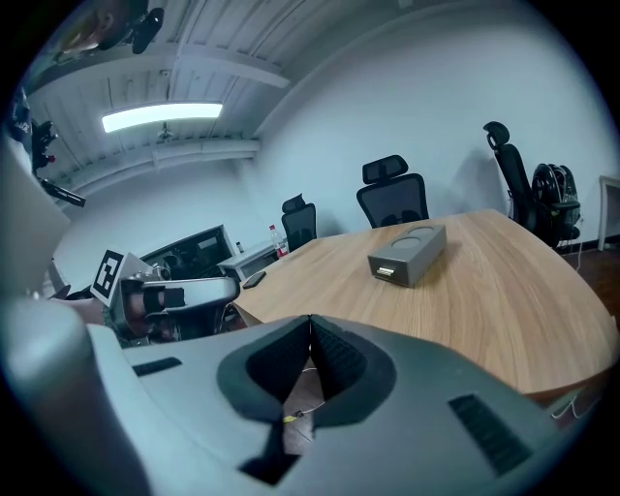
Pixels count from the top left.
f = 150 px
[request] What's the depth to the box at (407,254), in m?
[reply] Around 0.29 m.
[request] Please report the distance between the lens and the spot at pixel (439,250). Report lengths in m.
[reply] Around 0.33 m.
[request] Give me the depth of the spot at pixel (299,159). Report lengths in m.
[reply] Around 1.90 m.
